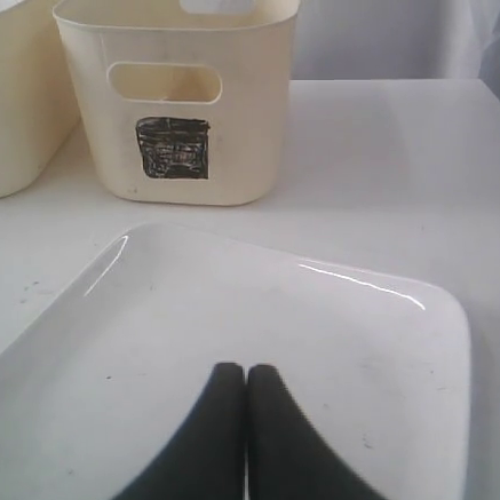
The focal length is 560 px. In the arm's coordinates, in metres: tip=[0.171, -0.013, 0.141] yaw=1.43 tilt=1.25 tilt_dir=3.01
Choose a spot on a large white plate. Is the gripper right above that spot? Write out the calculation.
Large white plate: at (221, 344)
Going straight down, the gripper lands: below the picture
Error right in the picture ~ -0.015 m
Error up in the picture ~ 0.160 m
Picture right, in the arm's axes = (cos(yaw), sin(yaw)) = (cos(1.43), sin(1.43)) = (0.140, 0.990)
Picture up, in the arm's axes = (-sin(yaw), cos(yaw)) = (-0.990, 0.140)
Move = error right * picture right + error up * picture up = -0.015 * (0.140, 0.990) + 0.160 * (-0.990, 0.140) = (-0.161, 0.008) m
Target = tip + move = (0.171, -0.013) + (-0.161, 0.008) = (0.010, -0.005) m
Distance to move = sqrt((-0.161)**2 + 0.008**2) = 0.161 m
Lined up (within 0.02 m)? 0.161 >= 0.02, so no
